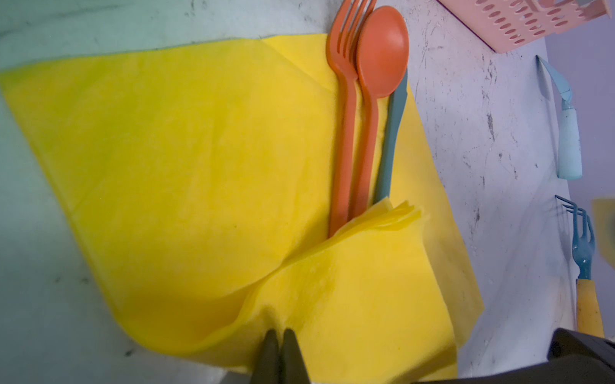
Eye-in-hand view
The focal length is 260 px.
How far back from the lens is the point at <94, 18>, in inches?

2.9 inches

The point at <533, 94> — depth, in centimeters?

42.8 centimeters

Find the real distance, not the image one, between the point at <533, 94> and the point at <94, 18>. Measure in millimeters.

542 millimeters

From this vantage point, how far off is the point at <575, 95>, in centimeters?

54.1 centimeters

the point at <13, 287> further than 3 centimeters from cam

Yes

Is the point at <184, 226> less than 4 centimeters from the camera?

No

